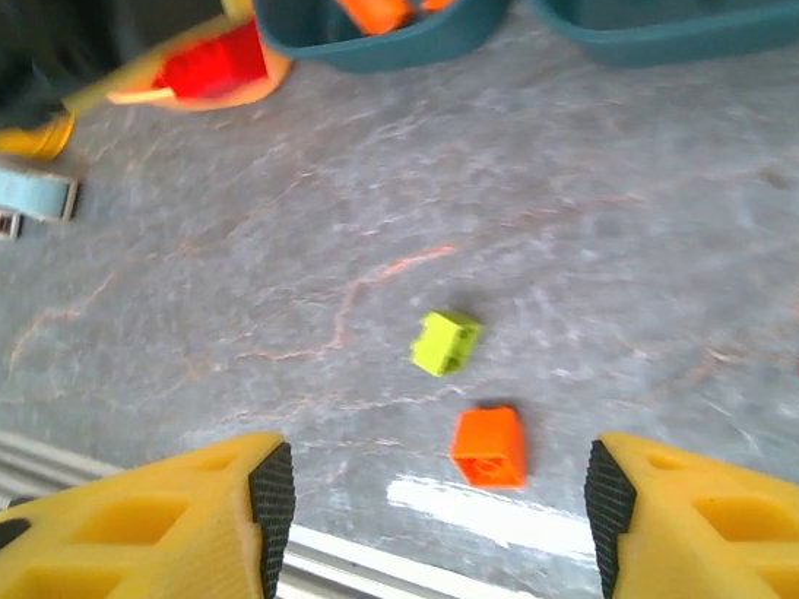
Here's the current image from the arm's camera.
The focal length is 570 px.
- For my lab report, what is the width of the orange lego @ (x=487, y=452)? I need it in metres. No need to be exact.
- 0.04m
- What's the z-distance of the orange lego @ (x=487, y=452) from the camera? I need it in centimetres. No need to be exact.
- 30cm
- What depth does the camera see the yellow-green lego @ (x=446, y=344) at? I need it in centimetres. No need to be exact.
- 31cm
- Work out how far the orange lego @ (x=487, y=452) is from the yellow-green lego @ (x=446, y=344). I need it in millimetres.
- 60mm
